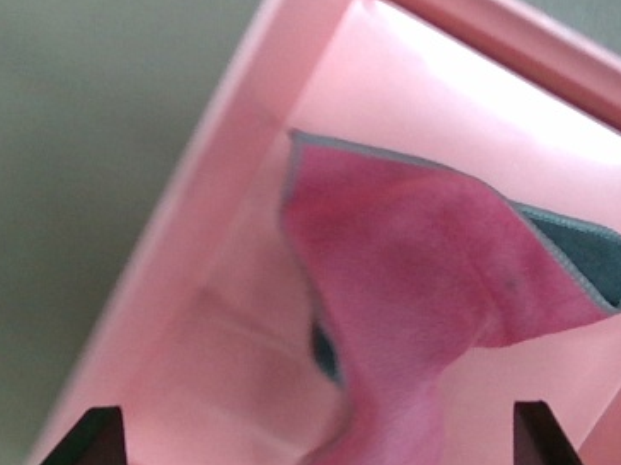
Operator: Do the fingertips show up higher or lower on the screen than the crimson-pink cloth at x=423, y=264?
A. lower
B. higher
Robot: A
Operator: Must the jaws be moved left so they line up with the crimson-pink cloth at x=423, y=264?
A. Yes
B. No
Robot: B
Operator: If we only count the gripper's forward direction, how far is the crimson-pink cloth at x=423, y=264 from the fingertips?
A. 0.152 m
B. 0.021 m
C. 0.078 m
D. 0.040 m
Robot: A
